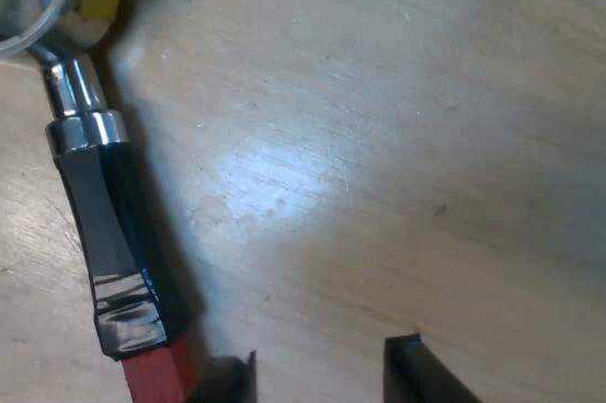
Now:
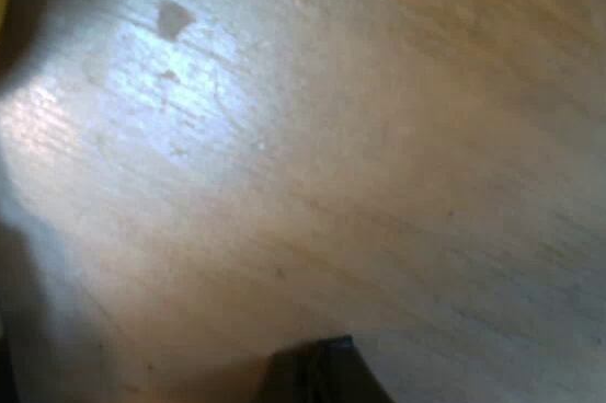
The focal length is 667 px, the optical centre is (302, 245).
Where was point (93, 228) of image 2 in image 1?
[168, 94]
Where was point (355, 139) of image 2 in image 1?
[276, 28]
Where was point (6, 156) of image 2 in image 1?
[129, 66]
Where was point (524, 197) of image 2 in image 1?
[358, 40]
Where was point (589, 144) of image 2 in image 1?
[380, 8]
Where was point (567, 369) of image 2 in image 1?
[406, 128]
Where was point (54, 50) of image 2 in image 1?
[145, 15]
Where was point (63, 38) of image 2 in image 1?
[148, 9]
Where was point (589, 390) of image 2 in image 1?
[421, 138]
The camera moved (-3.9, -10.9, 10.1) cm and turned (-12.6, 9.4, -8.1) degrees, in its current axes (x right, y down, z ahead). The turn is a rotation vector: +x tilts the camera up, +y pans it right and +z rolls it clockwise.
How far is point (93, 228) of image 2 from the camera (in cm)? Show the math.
Match in image 1: (168, 94)
Lens distortion: small
Without the rotation = (168, 94) rotated by (12.6, -9.4, 8.1) degrees = (70, -112)
Parallax in y = -112 - 228 = -340 px
Pixels from centre = -112 - 245 = -357 px
Depth = (focal length × move down - pixels from centre × move ahead) / parallax = (667 × (-10.9) - (-357) × 10.1) / (-340) = (-7270.3 - (-3605.7)) / (-340) = -3664.6 / (-340) = 10.8 cm
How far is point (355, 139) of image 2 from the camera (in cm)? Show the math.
Match in image 1: (276, 28)
Lens distortion: small
Without the rotation = (276, 28) rotated by (12.6, -9.4, 8.1) degrees = (202, -165)
Parallax in y = -165 - 139 = -304 px
Pixels from centre = -165 - 245 = -410 px
Depth = (focal length × move down - pixels from centre × move ahead) / parallax = (667 × (-10.9) - (-410) × 10.1) / (-304) = (-7270.3 - (-4141)) / (-304) = -3129.3 / (-304) = 10.3 cm
